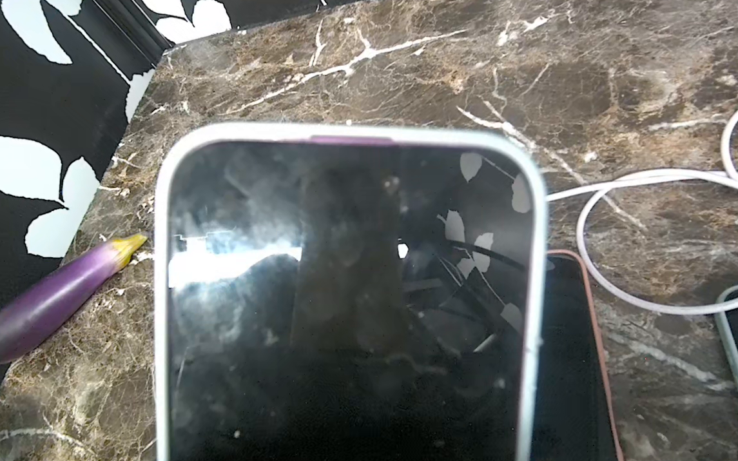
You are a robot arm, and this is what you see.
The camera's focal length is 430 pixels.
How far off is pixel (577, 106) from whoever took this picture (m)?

0.347 meters

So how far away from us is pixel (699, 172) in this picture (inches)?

11.2 inches

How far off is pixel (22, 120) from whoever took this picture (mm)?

495 millimeters

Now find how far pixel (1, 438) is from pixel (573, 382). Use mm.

519 millimeters

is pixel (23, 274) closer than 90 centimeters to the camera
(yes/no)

Yes

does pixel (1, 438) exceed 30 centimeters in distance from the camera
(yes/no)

Yes

